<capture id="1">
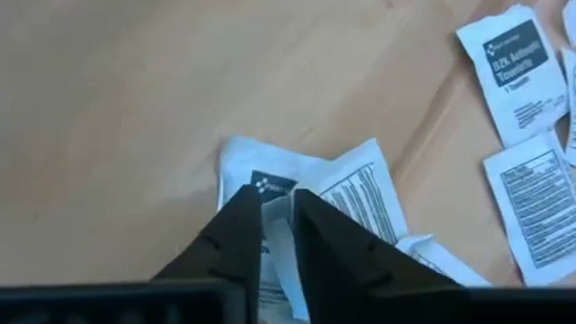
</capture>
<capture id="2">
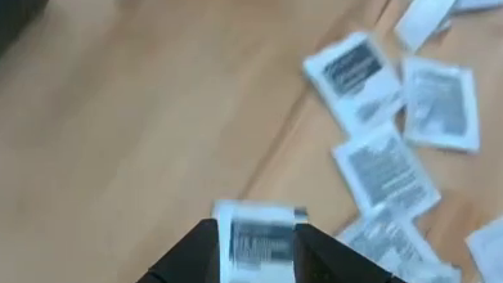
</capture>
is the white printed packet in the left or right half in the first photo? right
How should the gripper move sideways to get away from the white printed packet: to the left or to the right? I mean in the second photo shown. left
